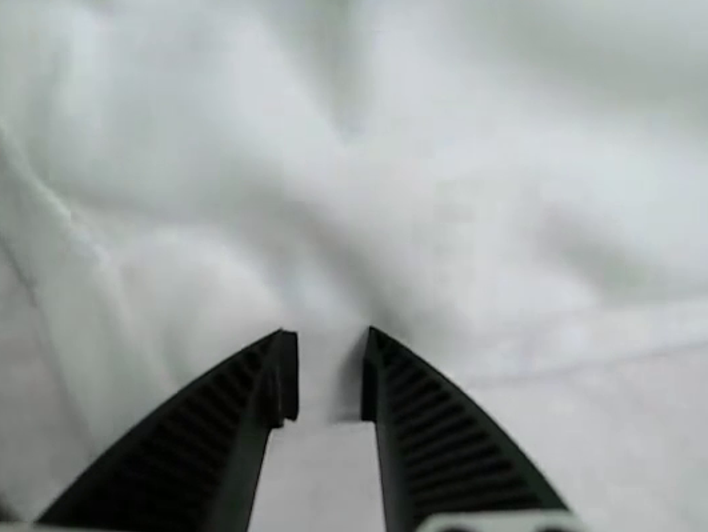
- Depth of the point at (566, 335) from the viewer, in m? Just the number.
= 0.130
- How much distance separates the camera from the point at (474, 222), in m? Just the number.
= 0.125
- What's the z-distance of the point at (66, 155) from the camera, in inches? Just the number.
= 4.7
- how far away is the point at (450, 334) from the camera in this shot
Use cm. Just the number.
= 12.9
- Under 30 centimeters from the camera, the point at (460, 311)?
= Yes.
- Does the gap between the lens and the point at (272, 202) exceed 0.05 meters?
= Yes.
